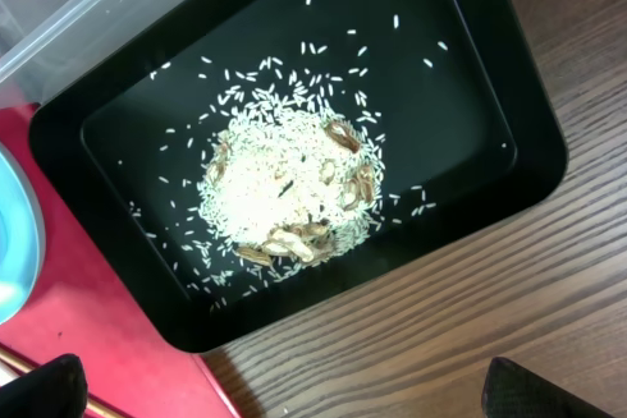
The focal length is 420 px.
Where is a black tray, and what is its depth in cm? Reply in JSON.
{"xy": [474, 146], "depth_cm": 25.7}
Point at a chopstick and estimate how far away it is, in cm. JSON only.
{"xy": [96, 405], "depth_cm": 35.9}
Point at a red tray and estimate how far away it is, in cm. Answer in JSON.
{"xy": [81, 318], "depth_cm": 33.4}
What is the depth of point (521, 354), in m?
0.303
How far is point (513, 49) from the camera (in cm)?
20.9
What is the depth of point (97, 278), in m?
0.320
